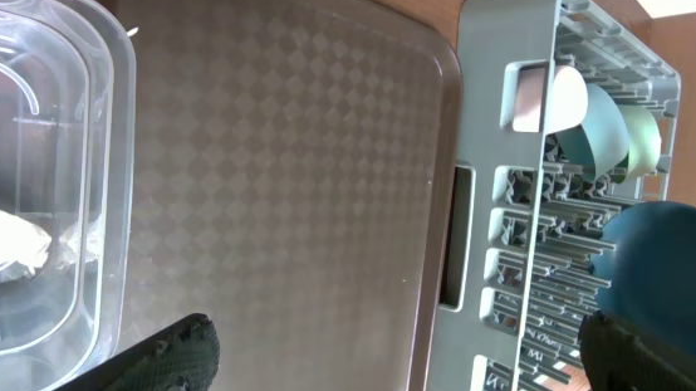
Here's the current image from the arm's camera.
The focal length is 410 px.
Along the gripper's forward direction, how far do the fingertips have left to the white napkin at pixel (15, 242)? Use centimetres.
8.2
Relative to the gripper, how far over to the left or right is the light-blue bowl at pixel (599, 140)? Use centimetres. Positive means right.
21.9
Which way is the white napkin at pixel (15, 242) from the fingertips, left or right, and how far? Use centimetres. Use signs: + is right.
-17.1
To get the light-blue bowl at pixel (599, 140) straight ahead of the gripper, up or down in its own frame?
down
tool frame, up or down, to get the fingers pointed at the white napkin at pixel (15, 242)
down
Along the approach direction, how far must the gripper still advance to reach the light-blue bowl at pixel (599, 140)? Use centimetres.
34.5
